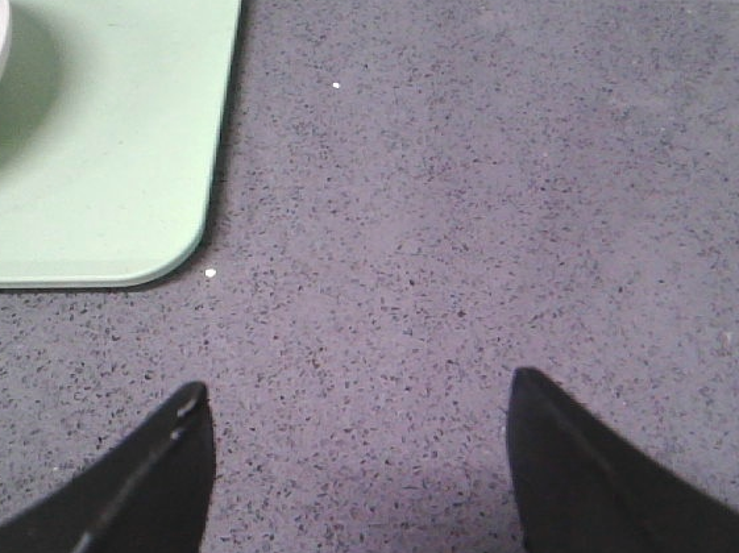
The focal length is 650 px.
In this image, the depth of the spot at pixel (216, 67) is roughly 38 centimetres.
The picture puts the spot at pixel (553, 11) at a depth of 41 centimetres.
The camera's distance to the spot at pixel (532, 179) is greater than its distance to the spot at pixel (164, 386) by 6 centimetres.
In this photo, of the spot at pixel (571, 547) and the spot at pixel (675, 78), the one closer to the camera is the spot at pixel (571, 547).
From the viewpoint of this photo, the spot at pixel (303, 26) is 40 centimetres away.
